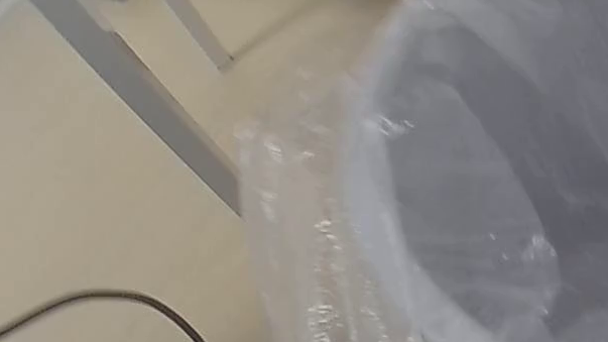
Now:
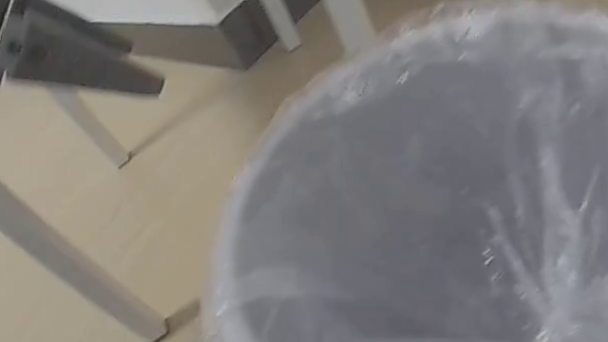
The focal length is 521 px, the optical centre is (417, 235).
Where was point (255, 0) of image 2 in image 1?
out of view
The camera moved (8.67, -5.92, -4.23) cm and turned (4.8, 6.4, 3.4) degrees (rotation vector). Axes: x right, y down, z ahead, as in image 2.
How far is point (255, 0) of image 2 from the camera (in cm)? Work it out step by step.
Match in image 1: out of view, so can't triangulate
Estimated depth ≈ 76.1 cm
